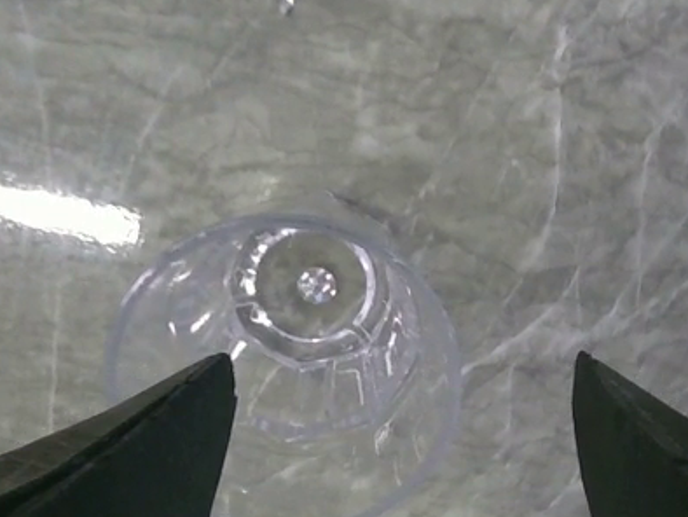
How much distance separates the camera from the point at (580, 395)?
[a] 13.2 centimeters
[b] 49.4 centimeters
[c] 25.5 centimeters
[d] 6.8 centimeters
Answer:
a
Could you estimate how far the point at (203, 247) is from the camera?
[a] 11.2 centimeters
[b] 24.8 centimeters
[c] 16.6 centimeters
Answer:
b
Tell me how far into the scene the point at (557, 81) sits, measured from the camera.
[a] 12.7 centimeters
[b] 7.0 centimeters
[c] 23.0 centimeters
Answer:
c
Work out how far the point at (421, 317) is from the camera's viewpoint.
[a] 25.2 centimeters
[b] 15.3 centimeters
Answer:
a
